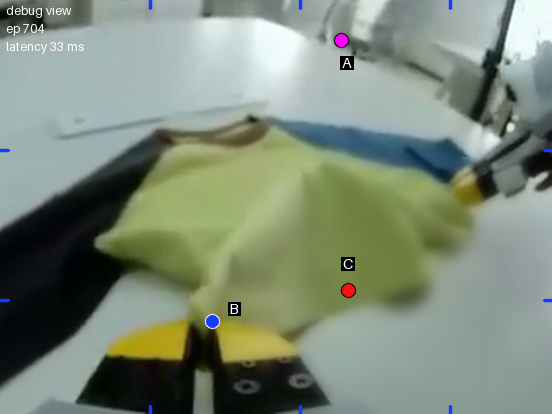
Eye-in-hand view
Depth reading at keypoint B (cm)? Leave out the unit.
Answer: 12.1
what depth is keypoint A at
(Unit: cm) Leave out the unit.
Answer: 335.2
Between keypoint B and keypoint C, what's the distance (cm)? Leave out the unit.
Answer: 12.8
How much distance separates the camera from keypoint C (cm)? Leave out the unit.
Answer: 22.6
